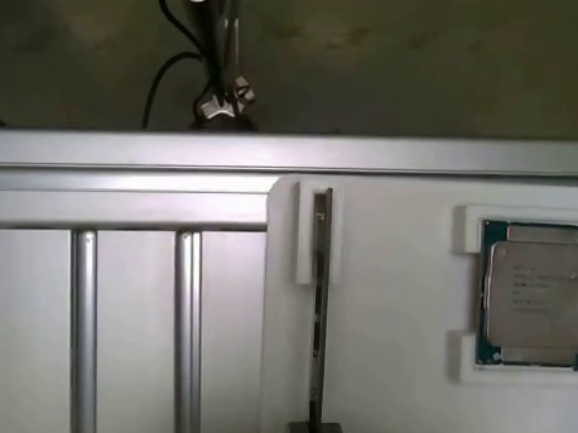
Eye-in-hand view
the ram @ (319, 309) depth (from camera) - 17.9 cm.
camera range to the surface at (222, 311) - 18.9 cm.
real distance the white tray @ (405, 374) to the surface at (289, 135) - 10.1 cm.
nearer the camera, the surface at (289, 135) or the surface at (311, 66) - The surface at (289, 135).
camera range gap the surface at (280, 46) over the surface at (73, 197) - 90.8 cm.
